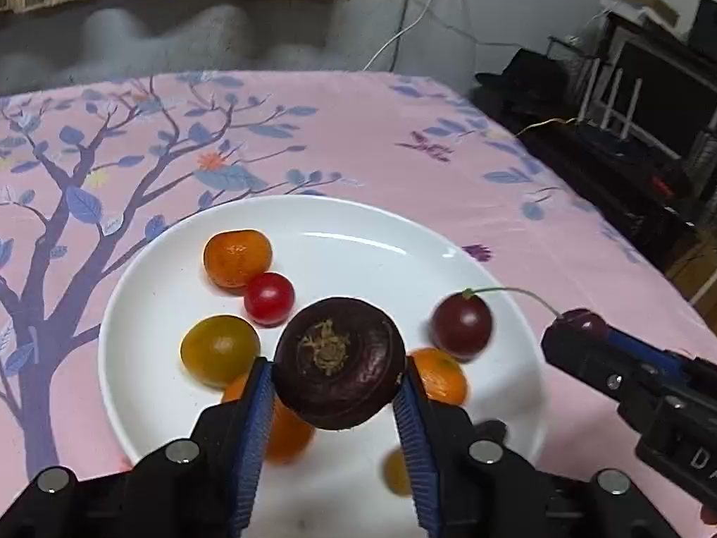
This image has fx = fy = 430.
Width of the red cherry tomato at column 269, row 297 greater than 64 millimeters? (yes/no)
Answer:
No
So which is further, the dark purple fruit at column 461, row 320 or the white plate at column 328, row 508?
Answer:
dark purple fruit
